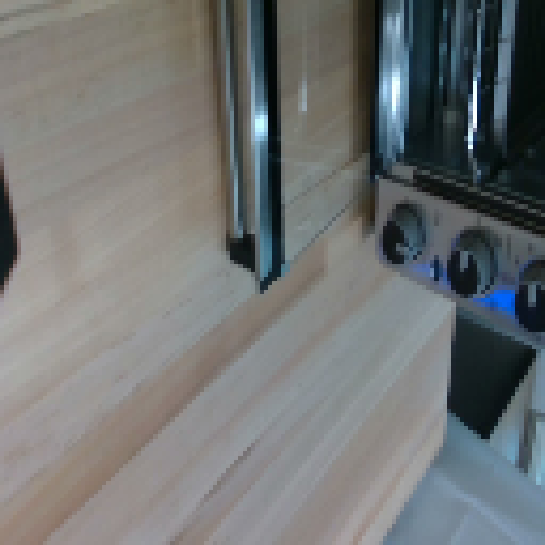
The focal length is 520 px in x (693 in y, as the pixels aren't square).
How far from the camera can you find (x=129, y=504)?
38.4cm

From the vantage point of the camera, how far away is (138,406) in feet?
1.219

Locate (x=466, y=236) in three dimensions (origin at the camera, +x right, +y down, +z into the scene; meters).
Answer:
(0.164, -0.022, 0.449)

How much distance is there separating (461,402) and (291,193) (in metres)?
0.844

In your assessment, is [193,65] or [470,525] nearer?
[193,65]

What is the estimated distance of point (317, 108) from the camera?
44.0 cm

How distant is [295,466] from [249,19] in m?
0.351

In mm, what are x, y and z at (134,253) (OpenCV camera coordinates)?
(-91, -9, 343)

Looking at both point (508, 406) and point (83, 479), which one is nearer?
point (83, 479)

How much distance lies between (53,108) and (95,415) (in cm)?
14.9

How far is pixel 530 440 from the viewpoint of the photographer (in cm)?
125.7

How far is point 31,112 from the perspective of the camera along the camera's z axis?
10.94 inches

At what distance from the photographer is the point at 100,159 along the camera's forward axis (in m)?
0.312

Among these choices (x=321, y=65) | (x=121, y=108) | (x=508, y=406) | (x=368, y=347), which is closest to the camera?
(x=121, y=108)

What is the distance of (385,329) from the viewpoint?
642 millimetres

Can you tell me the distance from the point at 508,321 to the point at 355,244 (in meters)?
0.158

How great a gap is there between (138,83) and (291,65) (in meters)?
0.133

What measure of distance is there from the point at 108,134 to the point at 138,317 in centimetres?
9.5

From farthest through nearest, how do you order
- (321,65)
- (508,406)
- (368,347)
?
(508,406)
(368,347)
(321,65)

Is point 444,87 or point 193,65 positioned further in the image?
point 444,87

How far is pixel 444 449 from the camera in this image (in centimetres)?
93.8

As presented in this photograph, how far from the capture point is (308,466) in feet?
1.872

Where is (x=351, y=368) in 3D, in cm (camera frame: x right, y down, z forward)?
(8.9, 8.3, 59.9)
